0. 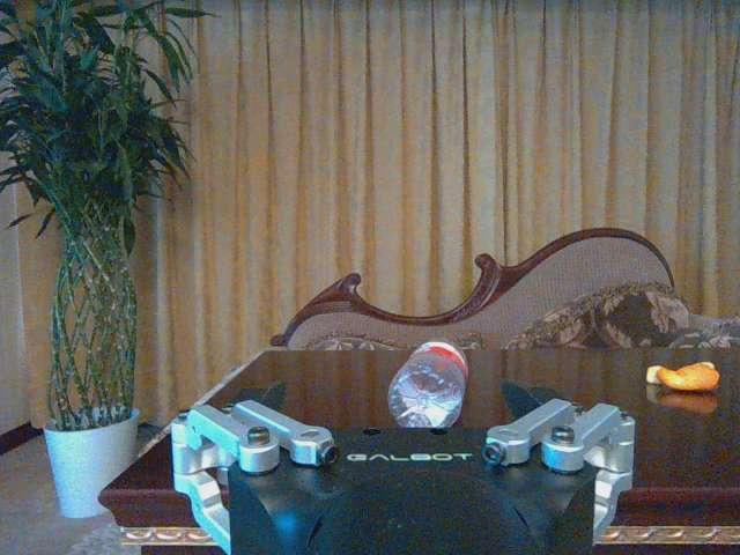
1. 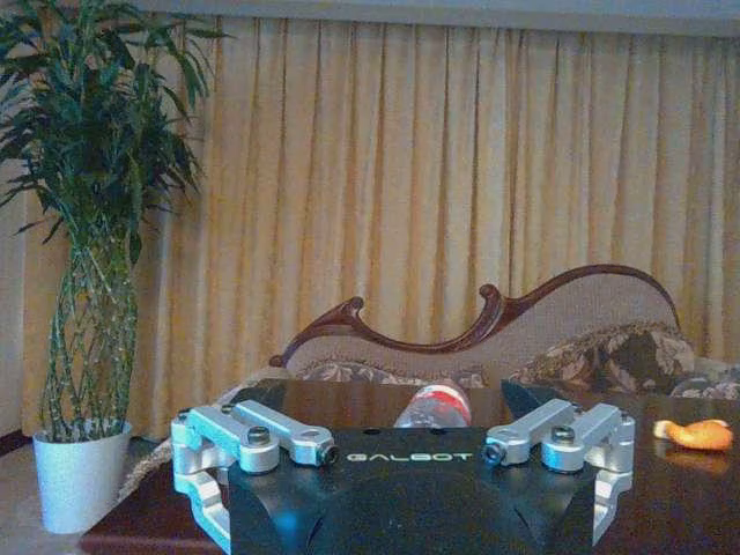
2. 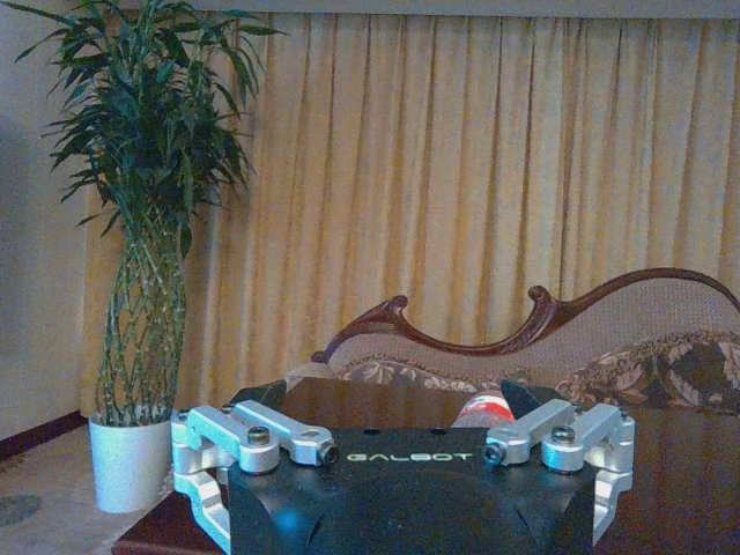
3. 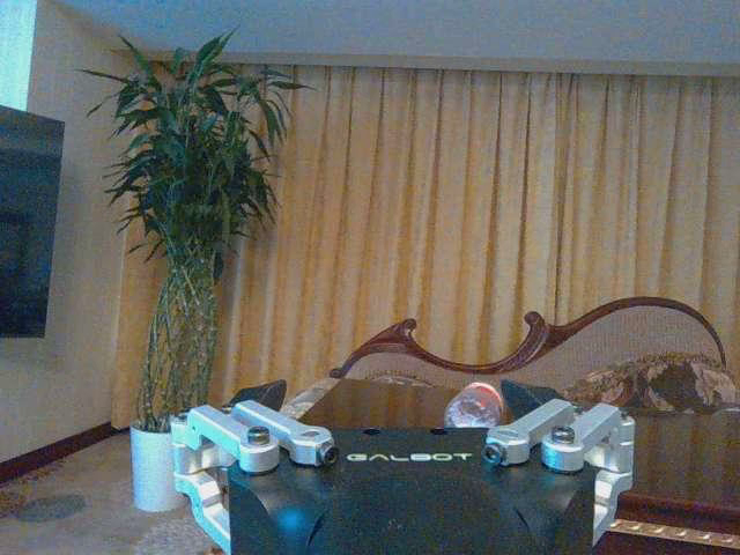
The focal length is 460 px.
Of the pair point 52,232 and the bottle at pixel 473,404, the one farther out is point 52,232.
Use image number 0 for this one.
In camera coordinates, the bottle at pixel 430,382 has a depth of 0.38 meters.
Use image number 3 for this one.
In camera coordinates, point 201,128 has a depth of 1.96 meters.
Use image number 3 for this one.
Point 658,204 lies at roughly 2.55 meters from the camera.
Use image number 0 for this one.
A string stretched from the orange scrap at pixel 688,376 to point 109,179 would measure 1.92 meters.
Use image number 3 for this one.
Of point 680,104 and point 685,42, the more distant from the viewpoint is point 680,104.
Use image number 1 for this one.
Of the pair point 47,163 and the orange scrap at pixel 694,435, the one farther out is point 47,163.
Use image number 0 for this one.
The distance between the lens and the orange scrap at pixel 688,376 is 0.51 meters.
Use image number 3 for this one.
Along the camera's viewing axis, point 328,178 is 2.74 meters out.
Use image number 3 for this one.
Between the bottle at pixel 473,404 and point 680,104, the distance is 2.84 meters.
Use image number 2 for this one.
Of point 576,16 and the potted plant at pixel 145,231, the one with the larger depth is point 576,16.
